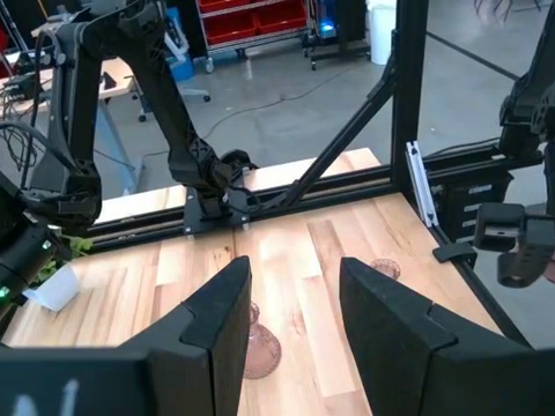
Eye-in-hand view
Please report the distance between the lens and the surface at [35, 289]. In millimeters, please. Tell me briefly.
The depth of the surface at [35, 289] is 553 mm.
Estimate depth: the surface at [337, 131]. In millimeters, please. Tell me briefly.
From where the picture was taken, the surface at [337, 131] is about 2739 mm away.
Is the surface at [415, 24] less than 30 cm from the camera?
No
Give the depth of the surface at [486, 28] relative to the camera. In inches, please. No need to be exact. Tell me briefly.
Along the camera's viewing axis, the surface at [486, 28] is 157 in out.
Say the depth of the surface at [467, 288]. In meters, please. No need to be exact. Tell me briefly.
The surface at [467, 288] has a depth from the camera of 0.54 m.
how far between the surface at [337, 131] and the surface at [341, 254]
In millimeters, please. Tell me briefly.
The surface at [337, 131] and the surface at [341, 254] are 2232 mm apart.
